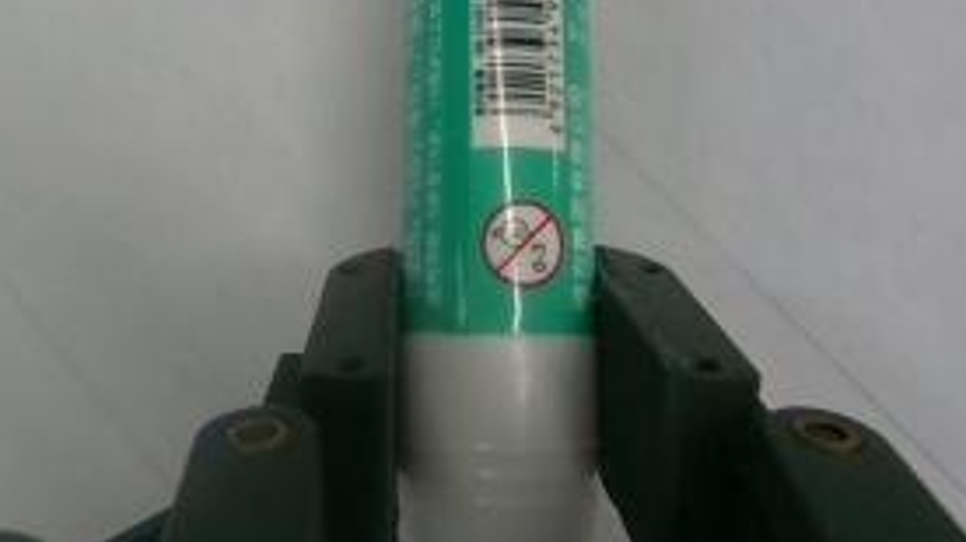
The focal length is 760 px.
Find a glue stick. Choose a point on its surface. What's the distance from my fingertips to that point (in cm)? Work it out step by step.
Where the fingertips would meet: at (486, 313), depth ≈ 11.2 cm
Glue stick: at (495, 208), depth ≈ 7.5 cm
Ahead = object depth - fingertip depth = 7.5 - 11.2 = -3.7 cm
Right of the fingertips ≈ -0.2 cm
Down from the fingertips ≈ -1.3 cm
Distance = √(ahead² + right² + down²) = √((-3.7)² + (-0.2)² + (-1.3)²) = 3.9 cm
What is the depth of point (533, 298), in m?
0.07
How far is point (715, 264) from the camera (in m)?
0.12
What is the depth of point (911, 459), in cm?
12.1
